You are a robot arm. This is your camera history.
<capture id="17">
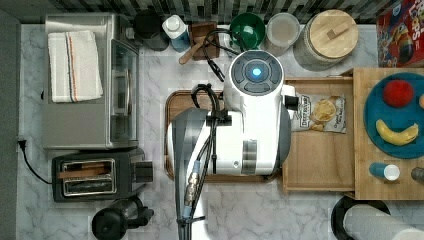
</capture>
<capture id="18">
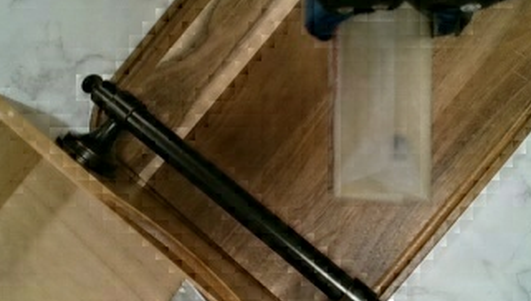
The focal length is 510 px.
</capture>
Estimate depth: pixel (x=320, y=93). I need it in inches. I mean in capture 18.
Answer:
17.7
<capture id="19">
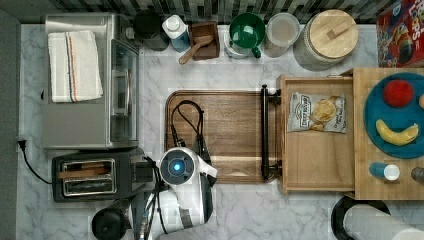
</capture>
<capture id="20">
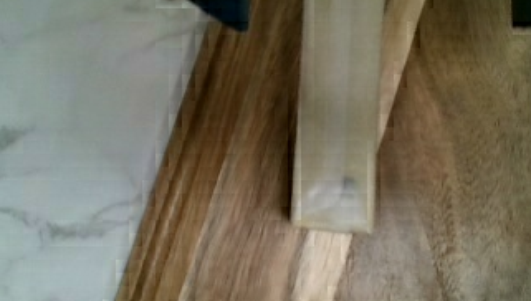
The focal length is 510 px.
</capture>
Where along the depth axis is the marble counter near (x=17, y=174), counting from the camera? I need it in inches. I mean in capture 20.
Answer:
10.0
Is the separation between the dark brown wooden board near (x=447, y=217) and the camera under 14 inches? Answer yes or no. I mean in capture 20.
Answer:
Yes.
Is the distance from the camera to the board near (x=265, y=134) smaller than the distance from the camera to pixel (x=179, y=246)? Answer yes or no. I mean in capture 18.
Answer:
No.
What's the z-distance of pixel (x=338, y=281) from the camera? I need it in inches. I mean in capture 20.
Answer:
8.6
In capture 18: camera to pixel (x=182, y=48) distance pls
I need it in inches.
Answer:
18.6
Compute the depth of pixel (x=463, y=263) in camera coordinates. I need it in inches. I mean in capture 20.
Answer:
8.4
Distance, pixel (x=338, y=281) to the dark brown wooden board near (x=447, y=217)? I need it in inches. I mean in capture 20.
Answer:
2.1
